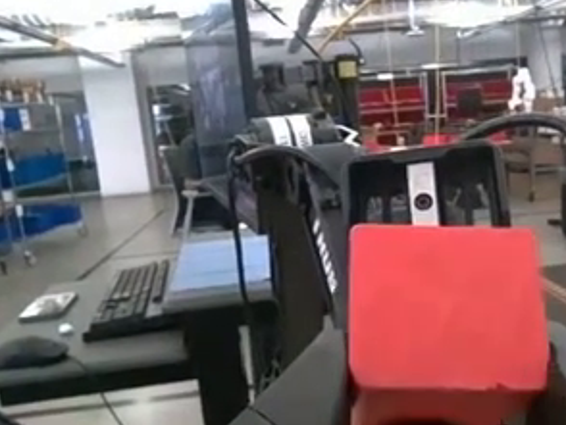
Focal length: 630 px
Prompt: Depth of the red block at pixel column 447, row 337 from the viewer? Report lengths in cm. A rough figure will do. Digits only.
Response: 9

Prompt: The red block at pixel column 447, row 337: how wide? Report lengths in cm. A rough figure will do. Digits only.
Response: 3

